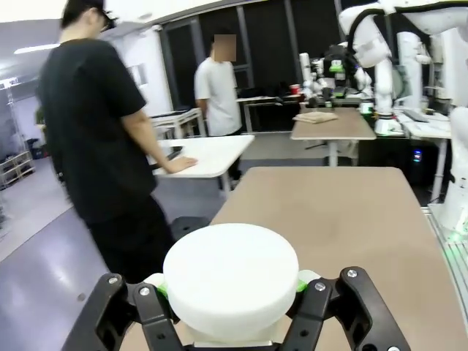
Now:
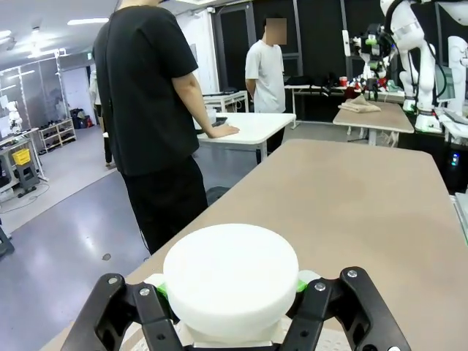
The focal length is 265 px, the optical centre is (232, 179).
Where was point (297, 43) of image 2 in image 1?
[245, 54]
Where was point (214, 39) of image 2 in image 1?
[163, 57]
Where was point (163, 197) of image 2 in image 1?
[126, 242]
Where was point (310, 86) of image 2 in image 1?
[262, 97]
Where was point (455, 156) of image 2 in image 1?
[417, 152]
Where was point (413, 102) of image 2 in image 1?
[370, 105]
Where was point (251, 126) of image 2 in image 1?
[209, 155]
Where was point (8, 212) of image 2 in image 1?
out of view
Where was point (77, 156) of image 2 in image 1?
[36, 190]
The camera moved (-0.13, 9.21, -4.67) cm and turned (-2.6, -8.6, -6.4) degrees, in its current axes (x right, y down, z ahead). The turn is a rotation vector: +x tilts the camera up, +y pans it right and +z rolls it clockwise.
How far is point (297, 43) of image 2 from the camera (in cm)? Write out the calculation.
Match in image 1: (245, 54)
Lens distortion: too large to triangulate
Depth: about 459.5 cm
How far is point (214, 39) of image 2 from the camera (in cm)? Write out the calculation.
Match in image 1: (163, 57)
Lens distortion: too large to triangulate
Depth: about 555.0 cm
